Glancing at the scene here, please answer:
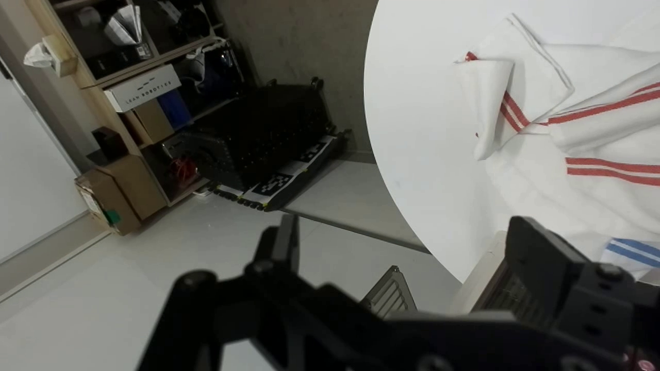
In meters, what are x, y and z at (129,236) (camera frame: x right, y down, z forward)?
(-1.138, 0.291, 2.150)

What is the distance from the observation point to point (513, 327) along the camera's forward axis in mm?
94

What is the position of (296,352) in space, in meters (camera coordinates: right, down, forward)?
(-0.009, 0.043, 0.098)

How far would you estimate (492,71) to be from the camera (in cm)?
54.8

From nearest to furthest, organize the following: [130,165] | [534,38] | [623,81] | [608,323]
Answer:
[608,323] → [623,81] → [534,38] → [130,165]

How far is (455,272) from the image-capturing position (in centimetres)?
91.7

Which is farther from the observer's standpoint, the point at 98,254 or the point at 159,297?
the point at 98,254

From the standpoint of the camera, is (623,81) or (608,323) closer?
(608,323)

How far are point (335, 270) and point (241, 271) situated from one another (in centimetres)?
45.9

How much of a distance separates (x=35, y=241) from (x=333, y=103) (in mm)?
1833

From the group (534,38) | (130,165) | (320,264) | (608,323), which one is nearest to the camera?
(608,323)

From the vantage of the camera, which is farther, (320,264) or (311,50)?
(311,50)

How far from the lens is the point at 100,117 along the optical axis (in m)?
2.200

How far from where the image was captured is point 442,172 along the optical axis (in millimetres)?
772

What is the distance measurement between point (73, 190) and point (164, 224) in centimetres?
58.5

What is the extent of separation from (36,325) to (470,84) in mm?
2040

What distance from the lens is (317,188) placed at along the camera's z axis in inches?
75.69

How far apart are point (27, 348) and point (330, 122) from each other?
5.931 feet

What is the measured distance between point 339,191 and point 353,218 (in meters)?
0.277

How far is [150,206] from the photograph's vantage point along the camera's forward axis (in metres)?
2.158

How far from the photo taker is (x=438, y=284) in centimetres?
111.9

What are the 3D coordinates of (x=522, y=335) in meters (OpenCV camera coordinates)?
(0.047, 0.036, 0.092)

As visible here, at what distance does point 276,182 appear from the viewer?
2.008 m
